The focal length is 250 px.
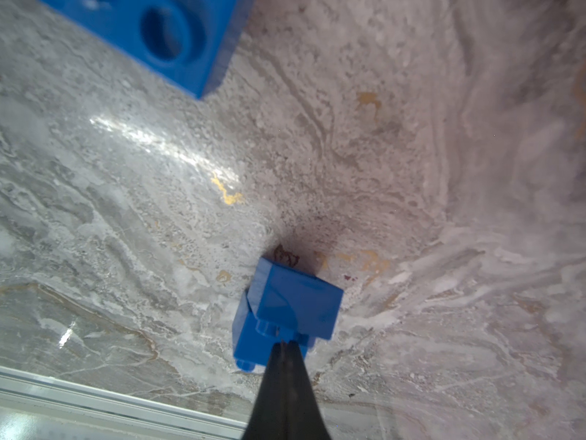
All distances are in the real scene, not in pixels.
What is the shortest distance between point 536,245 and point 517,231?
0.015 m

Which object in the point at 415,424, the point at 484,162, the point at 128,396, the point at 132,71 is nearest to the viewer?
the point at 132,71

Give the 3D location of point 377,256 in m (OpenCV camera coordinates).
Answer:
(0.041, 0.016, 0.124)

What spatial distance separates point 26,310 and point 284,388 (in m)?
0.174

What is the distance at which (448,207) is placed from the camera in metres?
0.110

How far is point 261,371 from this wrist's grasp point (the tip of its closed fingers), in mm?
105

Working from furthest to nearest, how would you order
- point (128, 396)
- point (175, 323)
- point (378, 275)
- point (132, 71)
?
point (128, 396)
point (175, 323)
point (378, 275)
point (132, 71)

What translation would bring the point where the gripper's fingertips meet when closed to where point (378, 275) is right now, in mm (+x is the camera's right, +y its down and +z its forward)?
(48, -22, 35)

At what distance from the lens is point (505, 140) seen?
0.095 metres

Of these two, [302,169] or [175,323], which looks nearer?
[302,169]

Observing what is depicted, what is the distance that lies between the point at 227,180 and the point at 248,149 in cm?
1.6

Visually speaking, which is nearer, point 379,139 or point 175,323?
point 379,139

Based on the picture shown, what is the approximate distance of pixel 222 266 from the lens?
126 millimetres

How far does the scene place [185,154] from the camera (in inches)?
3.69

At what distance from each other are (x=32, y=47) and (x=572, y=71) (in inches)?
6.85

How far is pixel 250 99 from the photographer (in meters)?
0.084

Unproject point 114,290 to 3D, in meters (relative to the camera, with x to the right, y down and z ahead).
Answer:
(-0.100, 0.037, 0.134)

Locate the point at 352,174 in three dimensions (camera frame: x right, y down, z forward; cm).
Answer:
(2.4, -1.7, 10.0)

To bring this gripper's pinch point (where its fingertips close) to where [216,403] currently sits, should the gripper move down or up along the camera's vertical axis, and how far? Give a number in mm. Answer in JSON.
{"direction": "down", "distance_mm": 97}

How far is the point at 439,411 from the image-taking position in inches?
8.61

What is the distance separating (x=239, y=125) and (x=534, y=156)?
11.3cm

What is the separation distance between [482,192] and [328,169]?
0.066 metres

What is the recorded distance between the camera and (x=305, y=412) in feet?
0.214

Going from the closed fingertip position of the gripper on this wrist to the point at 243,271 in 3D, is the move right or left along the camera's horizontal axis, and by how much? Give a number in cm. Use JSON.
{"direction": "left", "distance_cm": 2.2}

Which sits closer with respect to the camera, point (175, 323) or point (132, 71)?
point (132, 71)

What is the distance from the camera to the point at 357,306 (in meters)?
0.144

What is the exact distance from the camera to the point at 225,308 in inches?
5.66
